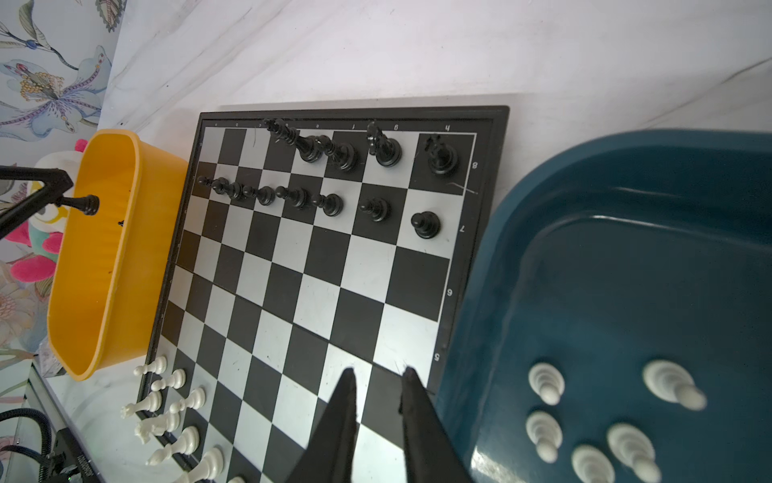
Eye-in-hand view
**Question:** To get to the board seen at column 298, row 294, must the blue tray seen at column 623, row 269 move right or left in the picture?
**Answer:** left

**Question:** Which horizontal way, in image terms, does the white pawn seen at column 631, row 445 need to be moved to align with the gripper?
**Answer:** left

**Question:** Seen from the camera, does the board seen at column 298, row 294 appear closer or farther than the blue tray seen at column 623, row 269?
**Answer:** farther

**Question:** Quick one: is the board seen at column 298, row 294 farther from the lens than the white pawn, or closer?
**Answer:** farther

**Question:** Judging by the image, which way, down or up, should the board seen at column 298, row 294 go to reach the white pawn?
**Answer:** down

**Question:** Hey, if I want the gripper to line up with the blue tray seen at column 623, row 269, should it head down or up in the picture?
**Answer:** up

